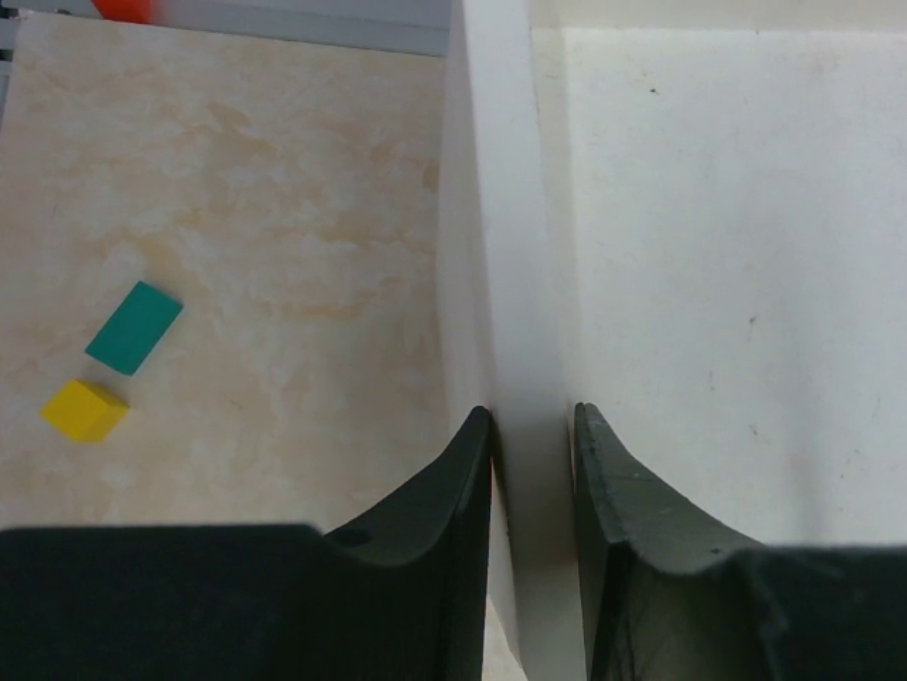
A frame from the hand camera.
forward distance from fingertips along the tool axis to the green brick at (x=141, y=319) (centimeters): 15.5
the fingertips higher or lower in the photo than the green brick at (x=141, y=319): lower
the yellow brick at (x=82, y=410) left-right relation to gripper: left
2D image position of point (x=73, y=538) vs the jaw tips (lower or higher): lower
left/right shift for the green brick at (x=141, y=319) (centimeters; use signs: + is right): -23.1
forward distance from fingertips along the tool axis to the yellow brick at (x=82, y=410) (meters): 0.100
